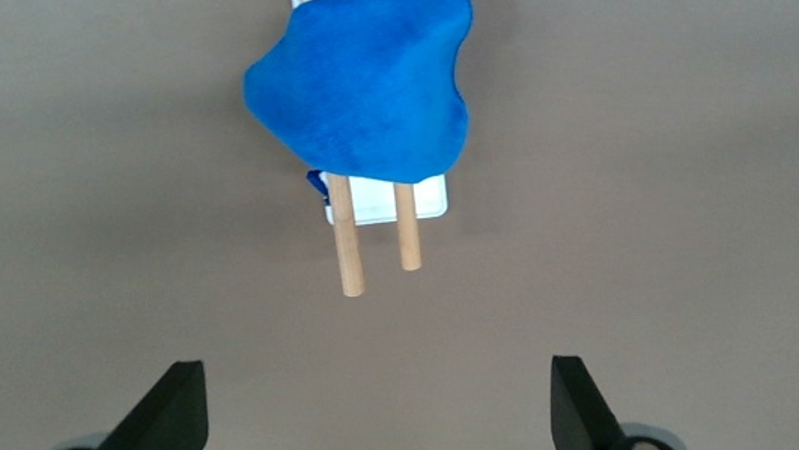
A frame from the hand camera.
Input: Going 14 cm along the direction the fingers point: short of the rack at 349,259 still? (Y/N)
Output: Y
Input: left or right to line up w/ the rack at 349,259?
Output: left
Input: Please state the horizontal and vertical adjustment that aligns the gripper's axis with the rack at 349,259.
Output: left 3.6 cm, then down 3.3 cm
